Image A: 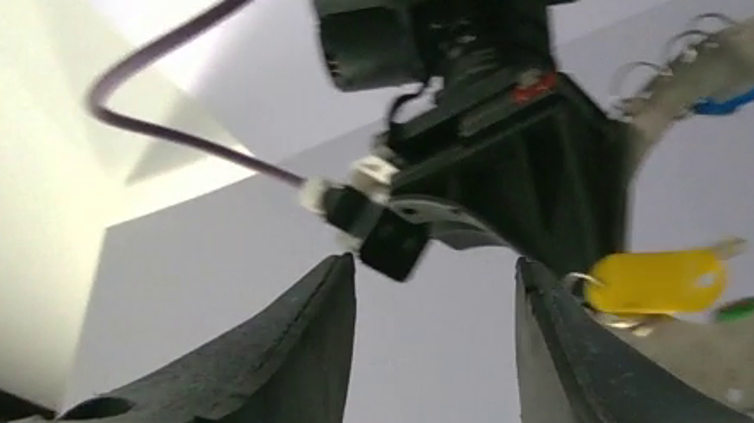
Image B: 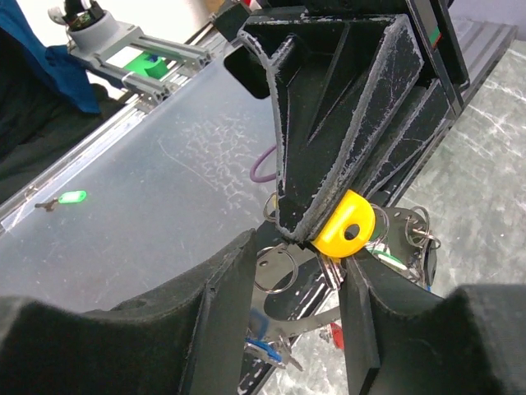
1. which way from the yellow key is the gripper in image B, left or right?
left
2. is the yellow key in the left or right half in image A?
right
